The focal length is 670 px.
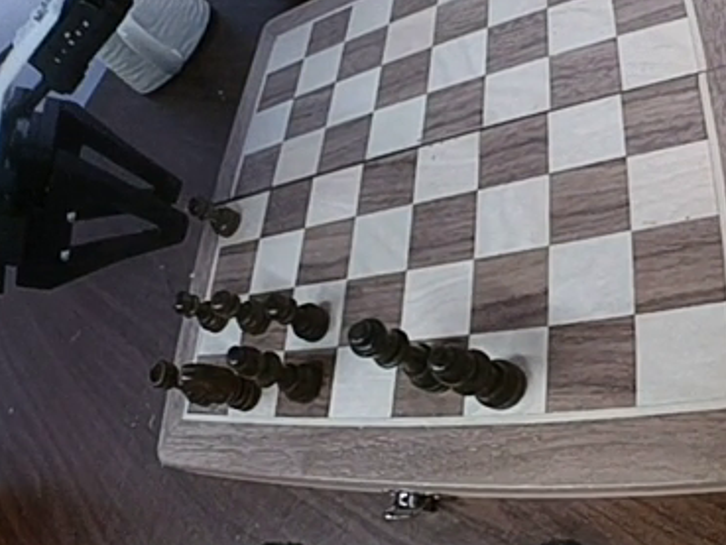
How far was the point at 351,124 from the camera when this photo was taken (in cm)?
32.3

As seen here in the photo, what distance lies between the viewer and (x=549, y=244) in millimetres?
229

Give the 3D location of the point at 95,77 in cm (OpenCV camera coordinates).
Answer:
(-29.9, -21.0, 67.9)

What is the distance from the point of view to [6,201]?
0.851 feet

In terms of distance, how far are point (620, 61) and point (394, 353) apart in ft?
0.466

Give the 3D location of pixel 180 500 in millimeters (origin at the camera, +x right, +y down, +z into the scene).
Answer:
(-98, 122, 335)

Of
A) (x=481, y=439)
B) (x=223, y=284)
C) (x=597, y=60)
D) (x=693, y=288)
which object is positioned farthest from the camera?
(x=223, y=284)

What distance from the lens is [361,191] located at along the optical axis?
0.299m

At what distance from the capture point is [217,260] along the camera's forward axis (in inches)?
13.72

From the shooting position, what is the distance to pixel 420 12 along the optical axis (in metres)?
0.328

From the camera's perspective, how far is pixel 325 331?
0.922ft

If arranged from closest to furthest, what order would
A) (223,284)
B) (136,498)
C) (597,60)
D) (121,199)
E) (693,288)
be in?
(693,288)
(597,60)
(121,199)
(223,284)
(136,498)

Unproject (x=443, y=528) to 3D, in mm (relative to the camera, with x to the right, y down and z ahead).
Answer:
(29, 97, 240)

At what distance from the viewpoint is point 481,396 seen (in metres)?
0.210

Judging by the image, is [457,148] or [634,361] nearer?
[634,361]

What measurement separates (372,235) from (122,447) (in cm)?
21.9

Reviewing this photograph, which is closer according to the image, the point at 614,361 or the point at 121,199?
the point at 614,361

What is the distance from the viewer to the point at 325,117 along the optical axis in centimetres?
33.8

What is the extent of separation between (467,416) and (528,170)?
0.311 feet

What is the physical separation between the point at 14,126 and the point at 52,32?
4.9cm

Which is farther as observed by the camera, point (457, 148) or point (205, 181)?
point (205, 181)

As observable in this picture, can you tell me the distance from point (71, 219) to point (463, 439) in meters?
0.198

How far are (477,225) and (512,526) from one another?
0.373 ft
